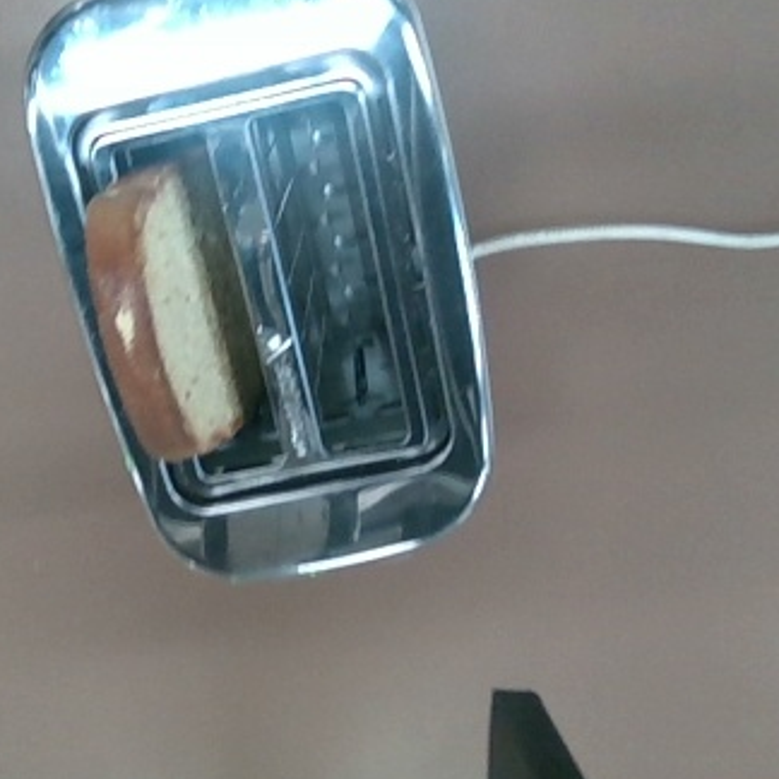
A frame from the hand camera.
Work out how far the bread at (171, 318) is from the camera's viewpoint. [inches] 12.9 inches
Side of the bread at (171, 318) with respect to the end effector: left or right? Left
